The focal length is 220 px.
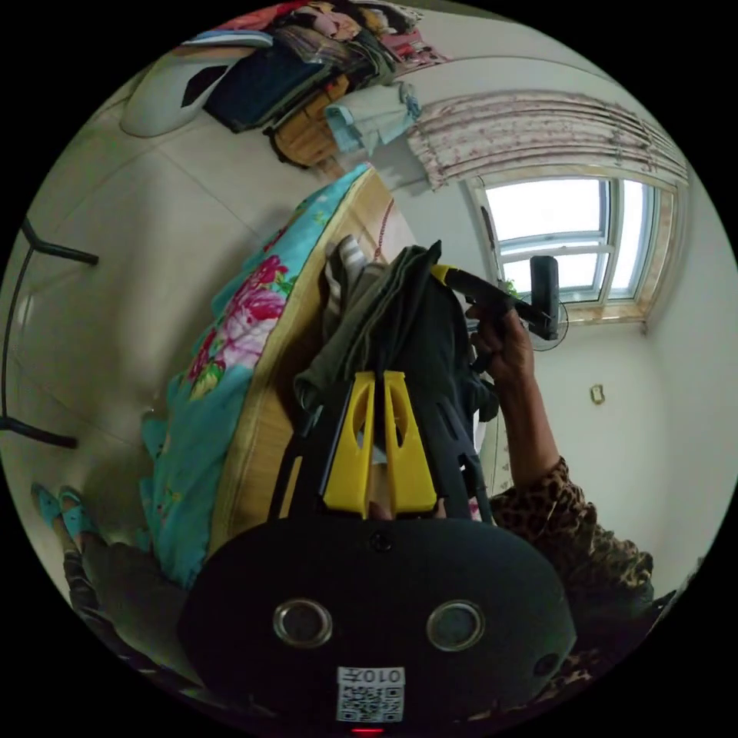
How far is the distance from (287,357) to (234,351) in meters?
0.075

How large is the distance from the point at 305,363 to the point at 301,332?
0.152 feet

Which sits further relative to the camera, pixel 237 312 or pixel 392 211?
pixel 392 211

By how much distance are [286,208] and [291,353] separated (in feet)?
4.017

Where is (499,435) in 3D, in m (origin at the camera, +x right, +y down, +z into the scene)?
(1.501, 0.676, 2.228)

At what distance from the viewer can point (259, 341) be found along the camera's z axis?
25.6cm

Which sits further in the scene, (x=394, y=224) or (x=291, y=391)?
(x=394, y=224)

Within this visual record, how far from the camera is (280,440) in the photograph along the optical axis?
0.271 meters

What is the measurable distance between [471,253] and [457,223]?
14.19 inches

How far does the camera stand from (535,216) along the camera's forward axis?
59.10 inches

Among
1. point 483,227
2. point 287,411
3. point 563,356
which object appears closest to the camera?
point 287,411

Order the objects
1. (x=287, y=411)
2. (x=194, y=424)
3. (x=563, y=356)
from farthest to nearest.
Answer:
(x=563, y=356)
(x=287, y=411)
(x=194, y=424)

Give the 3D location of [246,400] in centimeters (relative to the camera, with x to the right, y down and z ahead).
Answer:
(-15.2, 2.7, 23.7)

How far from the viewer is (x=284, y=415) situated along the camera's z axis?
0.916ft

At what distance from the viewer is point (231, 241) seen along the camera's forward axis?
29.13 inches

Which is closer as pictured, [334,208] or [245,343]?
[245,343]

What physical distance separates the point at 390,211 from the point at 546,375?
9.499 ft

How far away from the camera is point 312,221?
34.2 centimetres

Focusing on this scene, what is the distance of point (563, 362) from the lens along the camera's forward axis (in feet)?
7.359

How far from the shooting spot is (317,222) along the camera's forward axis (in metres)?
0.345

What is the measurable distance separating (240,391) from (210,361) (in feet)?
0.200

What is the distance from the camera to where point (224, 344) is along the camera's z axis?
0.789 feet

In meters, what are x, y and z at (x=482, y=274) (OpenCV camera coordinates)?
(1.176, -1.095, 1.961)
